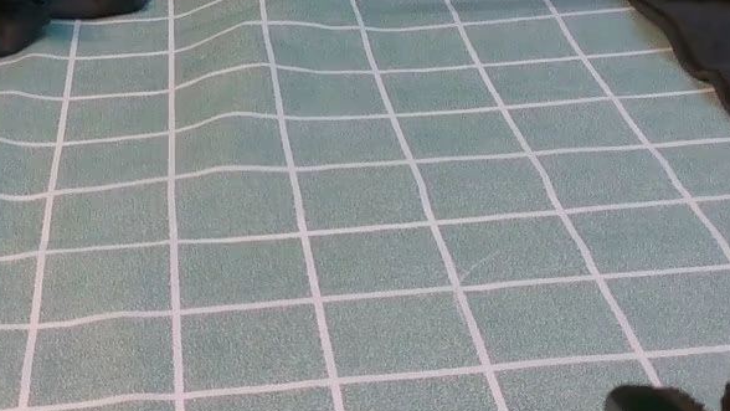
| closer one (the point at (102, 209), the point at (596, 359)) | the point at (596, 359) |
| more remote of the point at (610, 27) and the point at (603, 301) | the point at (610, 27) |
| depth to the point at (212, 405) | 33.9 cm |
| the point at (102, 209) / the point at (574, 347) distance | 18.3 cm |
